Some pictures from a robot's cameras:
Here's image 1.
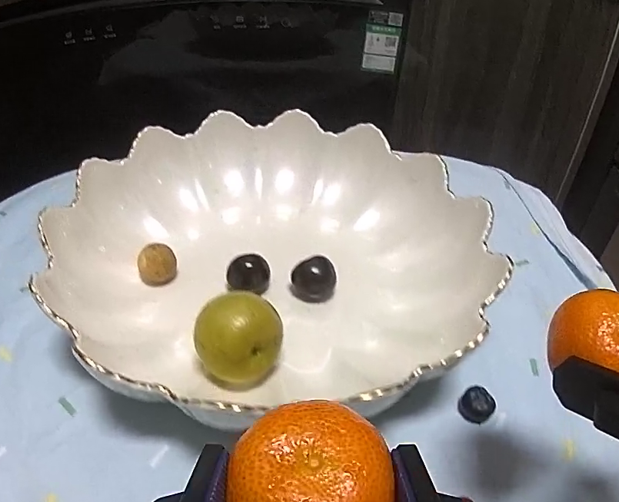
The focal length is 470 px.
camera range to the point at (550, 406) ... 25.5 cm.
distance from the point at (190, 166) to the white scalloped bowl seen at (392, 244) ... 16.8 cm.
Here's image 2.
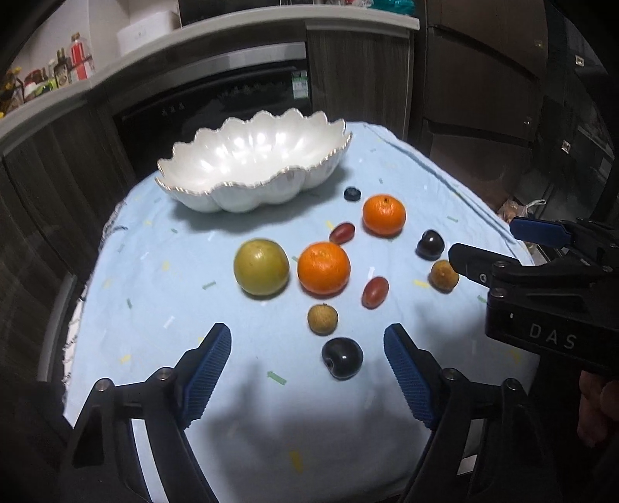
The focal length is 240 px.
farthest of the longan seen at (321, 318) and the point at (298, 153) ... The point at (298, 153).
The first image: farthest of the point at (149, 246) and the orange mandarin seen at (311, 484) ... The point at (149, 246).
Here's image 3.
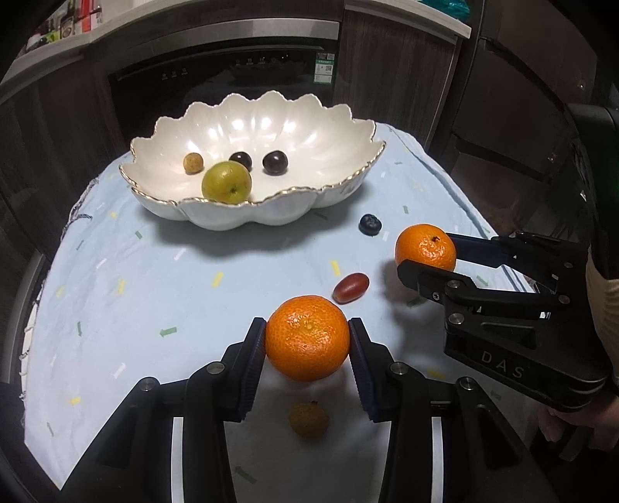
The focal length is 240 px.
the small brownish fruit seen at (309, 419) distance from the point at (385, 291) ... 11.5 cm.
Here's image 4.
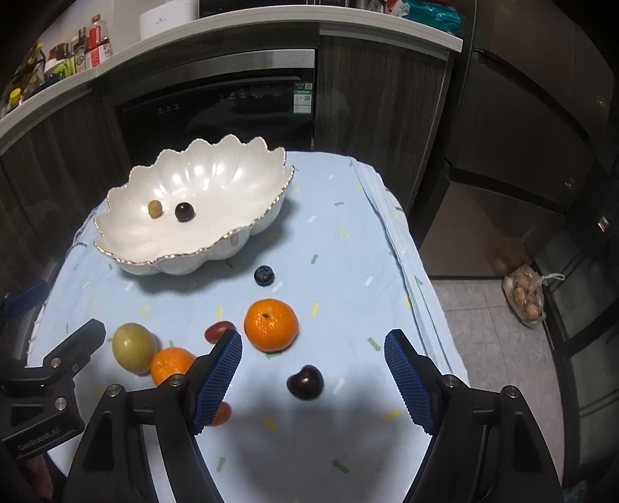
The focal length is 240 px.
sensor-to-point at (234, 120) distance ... 50.5 cm.
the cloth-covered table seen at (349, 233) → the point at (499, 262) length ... 85.4 cm.
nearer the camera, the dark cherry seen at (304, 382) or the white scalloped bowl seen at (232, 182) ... The dark cherry.
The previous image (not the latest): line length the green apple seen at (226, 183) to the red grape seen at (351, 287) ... 13.6 cm.
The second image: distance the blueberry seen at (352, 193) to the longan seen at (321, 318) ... 17.4 cm.
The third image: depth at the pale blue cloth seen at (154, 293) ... 16.7 cm.
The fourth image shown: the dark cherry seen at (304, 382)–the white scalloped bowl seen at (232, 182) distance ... 31.9 cm.
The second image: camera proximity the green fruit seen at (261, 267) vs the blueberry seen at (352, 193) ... The green fruit.
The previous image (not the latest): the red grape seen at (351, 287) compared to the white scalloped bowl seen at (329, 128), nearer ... The red grape.
